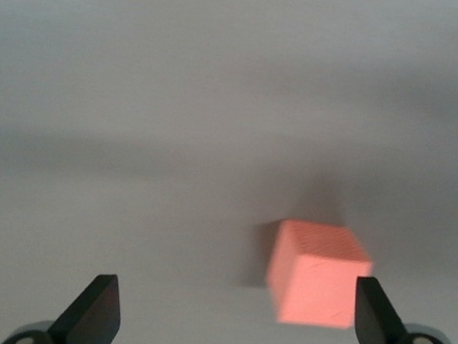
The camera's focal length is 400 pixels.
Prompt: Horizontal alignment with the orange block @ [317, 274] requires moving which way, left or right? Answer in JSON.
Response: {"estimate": "right"}

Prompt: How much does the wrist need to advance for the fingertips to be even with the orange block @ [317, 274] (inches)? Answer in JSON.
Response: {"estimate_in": 5.3}

